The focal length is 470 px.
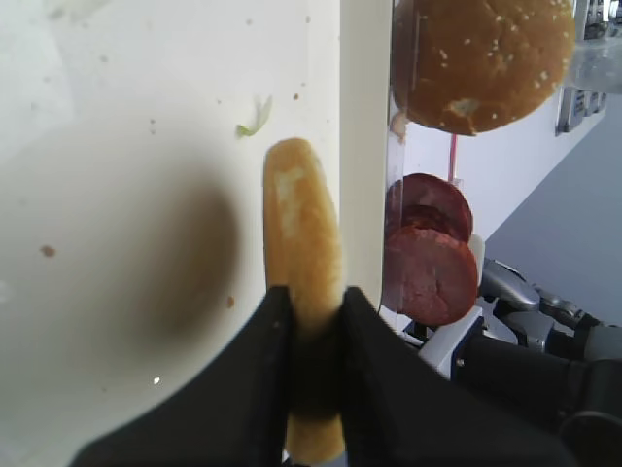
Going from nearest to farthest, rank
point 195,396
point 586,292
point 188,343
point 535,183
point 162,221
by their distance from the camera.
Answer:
point 195,396 < point 162,221 < point 188,343 < point 535,183 < point 586,292

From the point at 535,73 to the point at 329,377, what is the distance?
18.9 cm

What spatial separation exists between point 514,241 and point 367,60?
4.999ft

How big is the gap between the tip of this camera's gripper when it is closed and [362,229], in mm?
149

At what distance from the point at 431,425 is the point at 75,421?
5.31 inches

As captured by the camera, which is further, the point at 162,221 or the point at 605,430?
the point at 605,430

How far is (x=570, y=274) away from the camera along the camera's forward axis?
4.996 feet

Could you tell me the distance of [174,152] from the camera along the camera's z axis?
0.165 meters

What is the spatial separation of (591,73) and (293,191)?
2.889 ft

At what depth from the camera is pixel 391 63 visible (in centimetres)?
23.4

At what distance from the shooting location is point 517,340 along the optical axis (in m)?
1.073

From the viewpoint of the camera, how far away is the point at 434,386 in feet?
0.238

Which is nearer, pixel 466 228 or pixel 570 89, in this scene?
pixel 466 228

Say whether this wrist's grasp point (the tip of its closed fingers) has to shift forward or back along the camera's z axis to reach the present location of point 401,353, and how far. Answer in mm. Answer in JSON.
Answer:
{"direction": "back", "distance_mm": 37}

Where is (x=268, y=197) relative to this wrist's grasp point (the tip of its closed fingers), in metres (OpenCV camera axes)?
(-0.012, -0.031, 0.001)

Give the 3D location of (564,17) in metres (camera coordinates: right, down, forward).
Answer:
(0.116, -0.089, 0.222)

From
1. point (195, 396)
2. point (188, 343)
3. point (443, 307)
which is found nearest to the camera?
point (195, 396)

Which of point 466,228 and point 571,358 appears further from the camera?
point 571,358

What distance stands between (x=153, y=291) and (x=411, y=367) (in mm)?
115

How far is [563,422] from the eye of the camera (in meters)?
0.382

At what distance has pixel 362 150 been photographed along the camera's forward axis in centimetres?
25.2

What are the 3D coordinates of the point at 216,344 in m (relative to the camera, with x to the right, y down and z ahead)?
(-0.041, 0.057, 0.202)

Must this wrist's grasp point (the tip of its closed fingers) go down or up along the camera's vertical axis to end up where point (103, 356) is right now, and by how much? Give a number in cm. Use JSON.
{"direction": "down", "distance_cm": 2.0}

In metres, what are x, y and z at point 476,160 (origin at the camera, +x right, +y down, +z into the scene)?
(0.163, -0.050, 0.475)

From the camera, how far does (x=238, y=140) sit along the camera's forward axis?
0.190 metres

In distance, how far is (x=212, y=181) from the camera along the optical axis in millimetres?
182

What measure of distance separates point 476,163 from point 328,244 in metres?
0.405
